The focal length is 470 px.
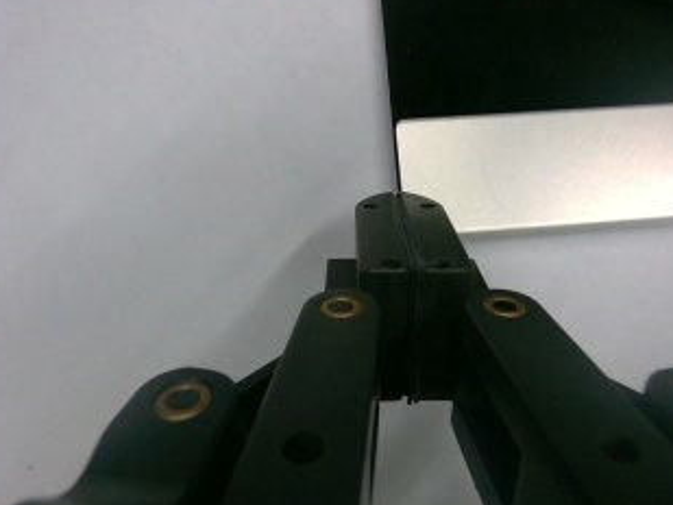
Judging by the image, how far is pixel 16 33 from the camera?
0.424ft

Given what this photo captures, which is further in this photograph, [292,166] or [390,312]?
[292,166]

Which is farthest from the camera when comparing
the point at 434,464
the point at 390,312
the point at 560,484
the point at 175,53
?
the point at 175,53

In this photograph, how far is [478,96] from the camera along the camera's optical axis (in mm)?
122

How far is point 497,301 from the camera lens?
0.07 metres

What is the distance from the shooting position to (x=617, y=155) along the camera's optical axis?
0.12 m

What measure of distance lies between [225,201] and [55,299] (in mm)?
45

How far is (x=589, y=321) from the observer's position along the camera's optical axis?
108 millimetres

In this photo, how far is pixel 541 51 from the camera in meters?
0.12

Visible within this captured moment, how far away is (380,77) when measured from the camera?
123 mm

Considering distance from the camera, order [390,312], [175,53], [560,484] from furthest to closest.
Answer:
[175,53]
[390,312]
[560,484]

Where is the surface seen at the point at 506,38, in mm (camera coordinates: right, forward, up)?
(46, 125, 58)

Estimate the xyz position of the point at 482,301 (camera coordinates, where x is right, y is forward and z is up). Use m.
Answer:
(0.023, 0.074, -0.008)

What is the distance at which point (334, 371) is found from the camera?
0.06m

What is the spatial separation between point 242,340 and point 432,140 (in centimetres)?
6.6

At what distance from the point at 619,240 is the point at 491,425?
7.1 centimetres

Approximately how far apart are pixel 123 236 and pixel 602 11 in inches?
5.51

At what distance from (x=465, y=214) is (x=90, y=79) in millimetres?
102

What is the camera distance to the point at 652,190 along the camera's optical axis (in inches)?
4.54

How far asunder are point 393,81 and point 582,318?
0.250 feet

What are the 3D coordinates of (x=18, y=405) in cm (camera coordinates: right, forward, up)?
(-7.0, 10.8, -3.4)

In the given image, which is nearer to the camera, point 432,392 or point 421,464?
point 432,392
